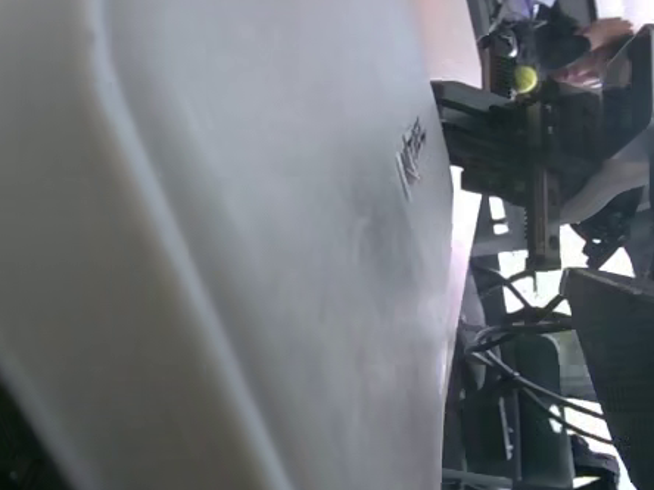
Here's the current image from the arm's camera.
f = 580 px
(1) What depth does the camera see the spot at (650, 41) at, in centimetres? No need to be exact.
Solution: 19cm
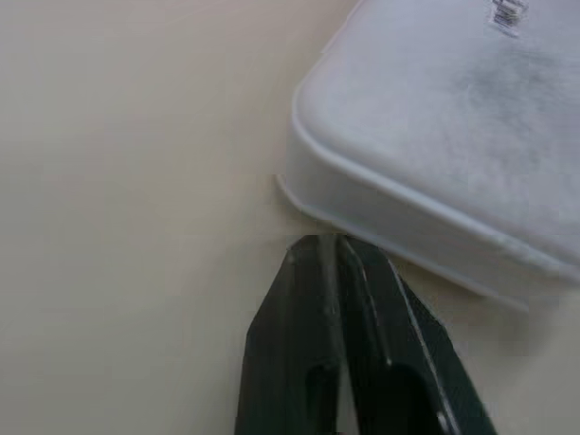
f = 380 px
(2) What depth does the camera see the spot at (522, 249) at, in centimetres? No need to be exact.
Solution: 8cm
